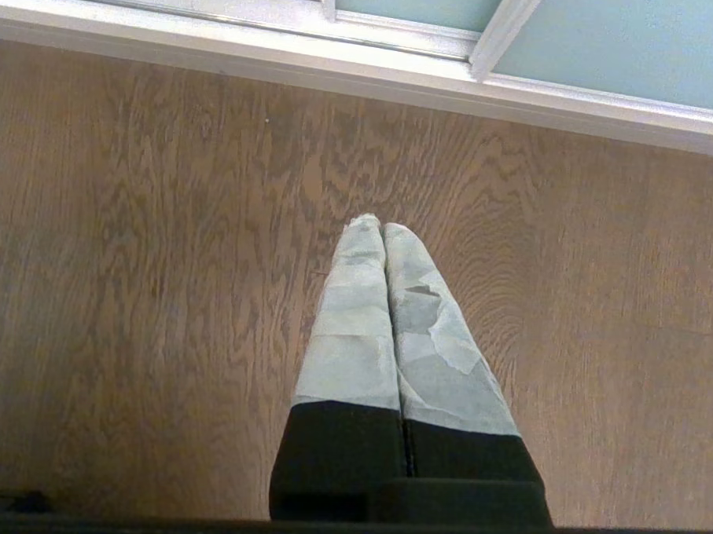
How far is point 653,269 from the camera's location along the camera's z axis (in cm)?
64.0

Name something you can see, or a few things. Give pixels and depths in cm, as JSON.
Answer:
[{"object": "wood-grain floor", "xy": [62, 293], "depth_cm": 58.8}]

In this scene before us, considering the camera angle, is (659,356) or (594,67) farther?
(659,356)

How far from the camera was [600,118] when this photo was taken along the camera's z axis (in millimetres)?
595

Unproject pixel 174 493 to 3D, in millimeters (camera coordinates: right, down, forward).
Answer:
(-216, 267, 588)

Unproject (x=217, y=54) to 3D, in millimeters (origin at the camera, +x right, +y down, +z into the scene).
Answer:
(-161, -245, 576)

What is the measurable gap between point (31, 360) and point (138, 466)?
0.179m

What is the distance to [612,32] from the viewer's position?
443 millimetres

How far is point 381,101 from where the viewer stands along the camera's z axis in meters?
0.620

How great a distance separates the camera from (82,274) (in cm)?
59.0

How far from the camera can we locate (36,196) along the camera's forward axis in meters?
0.590

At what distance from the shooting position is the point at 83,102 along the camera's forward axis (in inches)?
23.57

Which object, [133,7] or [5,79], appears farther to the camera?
[5,79]

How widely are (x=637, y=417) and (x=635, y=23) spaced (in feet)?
1.485

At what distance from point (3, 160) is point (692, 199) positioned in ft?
2.768

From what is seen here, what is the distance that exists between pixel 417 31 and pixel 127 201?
15.17 inches

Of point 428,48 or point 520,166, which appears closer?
point 428,48

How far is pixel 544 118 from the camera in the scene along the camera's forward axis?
615 millimetres
